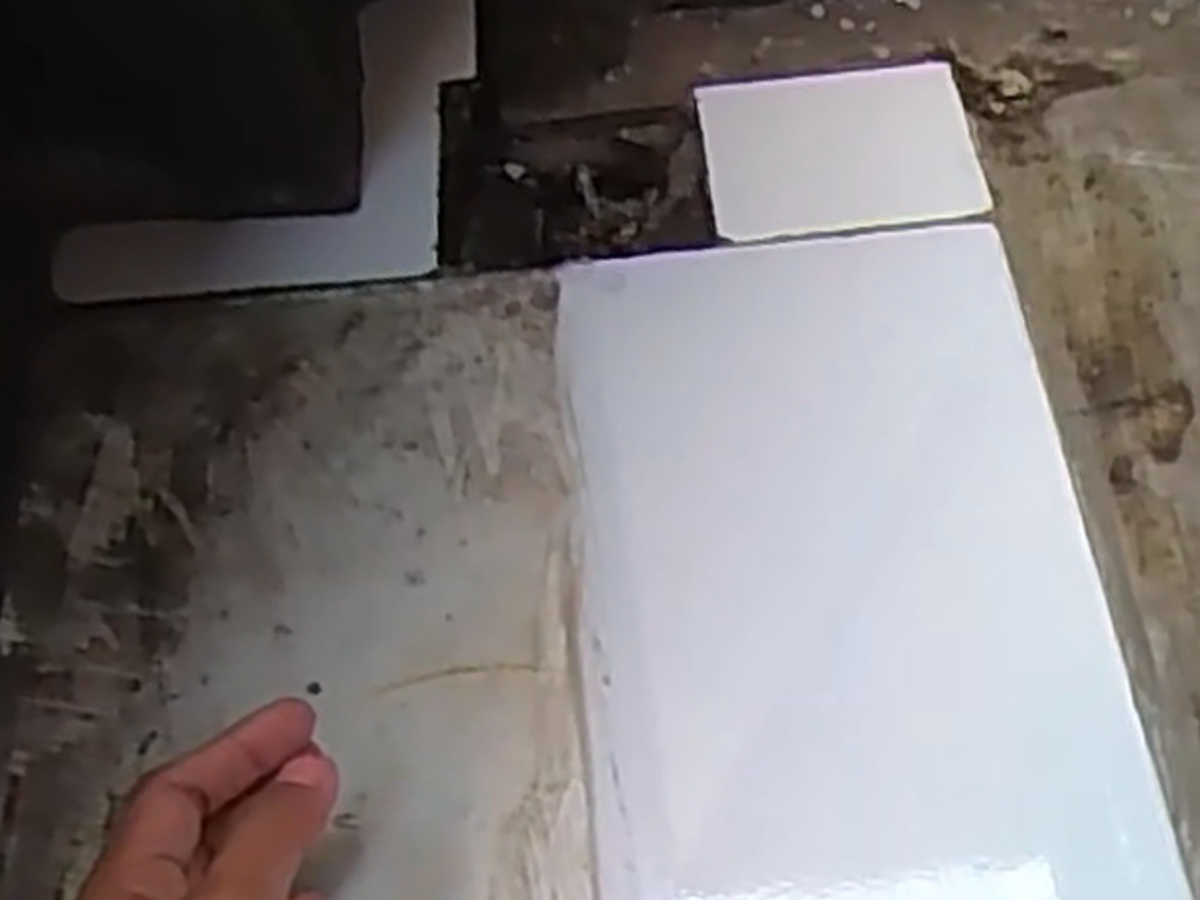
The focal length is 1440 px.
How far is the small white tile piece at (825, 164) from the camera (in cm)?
63.5
